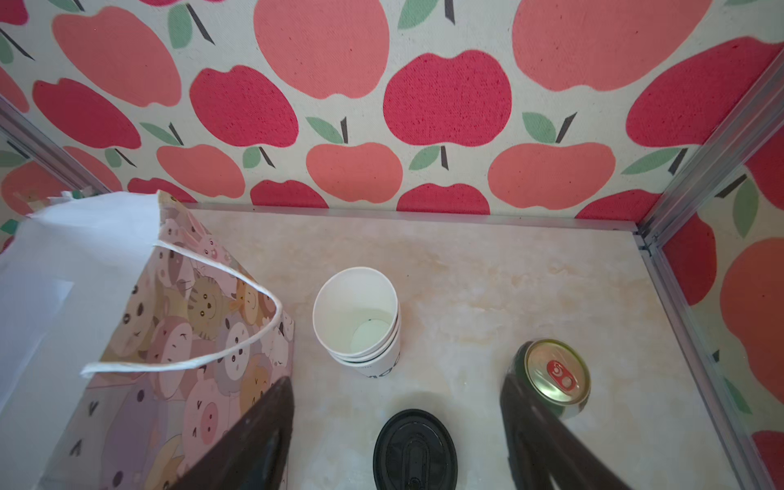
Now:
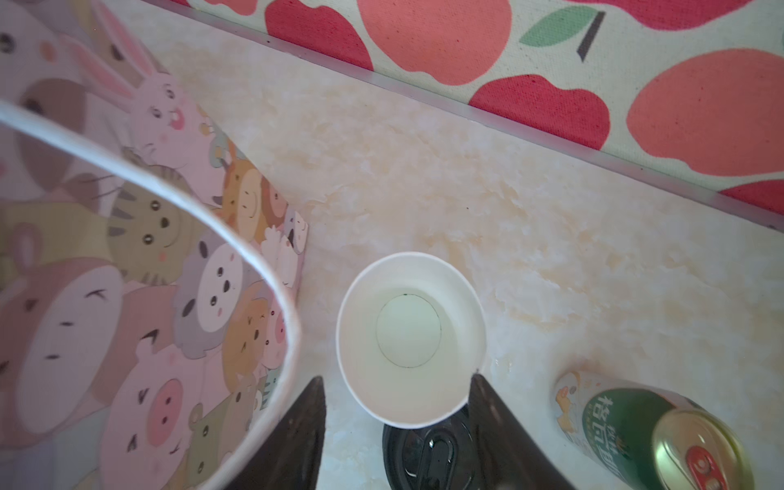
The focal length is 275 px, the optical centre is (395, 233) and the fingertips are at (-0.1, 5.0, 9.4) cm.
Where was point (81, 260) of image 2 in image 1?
[179, 317]
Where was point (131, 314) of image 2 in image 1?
[194, 352]
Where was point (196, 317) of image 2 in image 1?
[224, 366]
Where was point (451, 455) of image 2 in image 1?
[425, 455]
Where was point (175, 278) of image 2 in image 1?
[214, 337]
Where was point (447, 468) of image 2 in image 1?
[422, 467]
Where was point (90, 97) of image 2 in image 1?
[184, 248]
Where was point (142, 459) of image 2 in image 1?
[198, 448]
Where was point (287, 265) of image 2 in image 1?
[280, 349]
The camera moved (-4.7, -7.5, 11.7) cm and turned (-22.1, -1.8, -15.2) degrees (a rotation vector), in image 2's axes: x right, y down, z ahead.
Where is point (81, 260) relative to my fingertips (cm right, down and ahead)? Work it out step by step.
In image 1: (179, 317)
Lens distortion: small
Corrected for the turn = (179, 317) rotated by (22.1, 1.8, 15.2) degrees = (193, 152)
Parallax in x = 193 - 81 = 112 px
Pixels from centre = 193 - 395 = -202 px
Depth = (focal length * move right - pixels from centre * move ahead) / parallax = (275 * (-4.7) - (-202) * 11.7) / 112 = (-1292.5 - (-2363.4)) / 112 = 1070.9 / 112 = 9.6 cm
Right of the camera = (x - centre x) * depth / focal length = (81 - 395) * 9.6 / 275 = -11.0 cm
Down from the camera = (y - centre y) * depth / focal length = (260 - 233) * 9.6 / 275 = 0.9 cm
Offset = (right, down, depth) - fingertips = (-11.0, 0.9, 9.6) - (-0.1, 5.0, 9.4) = (-10.9, -4.1, 0.2) cm
Would the fingertips close on that exact spot? no
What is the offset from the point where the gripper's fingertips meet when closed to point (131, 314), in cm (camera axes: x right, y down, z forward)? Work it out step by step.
In image 1: (194, 352)
Lens distortion: small
Corrected for the turn = (194, 352) rotated by (22.1, 1.8, 15.2) degrees = (207, 189)
Parallax in y = 189 - 314 = -125 px
Pixels from centre = 189 - 233 = -44 px
Depth = (focal length * move down - pixels from centre * move ahead) / parallax = (275 * (-7.5) - (-44) * 11.7) / (-125) = (-2062.5 - (-514.8)) / (-125) = -1547.7 / (-125) = 12.4 cm
Right of the camera ≈ -12.0 cm
Down from the camera ≈ 3.4 cm
Offset = (right, down, depth) - fingertips = (-12.0, 3.4, 12.4) - (-0.1, 5.0, 9.4) = (-11.9, -1.6, 3.0) cm
Would the fingertips close on that exact spot? no
